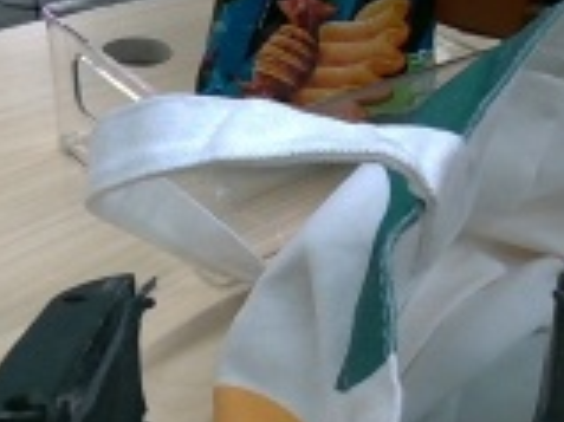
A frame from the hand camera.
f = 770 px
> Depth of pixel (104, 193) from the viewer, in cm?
20.6
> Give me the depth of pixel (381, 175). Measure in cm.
23.9
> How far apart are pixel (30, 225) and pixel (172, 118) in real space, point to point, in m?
0.200
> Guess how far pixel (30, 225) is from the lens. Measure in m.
0.374
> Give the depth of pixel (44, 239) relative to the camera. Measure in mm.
366
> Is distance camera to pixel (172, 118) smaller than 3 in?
no
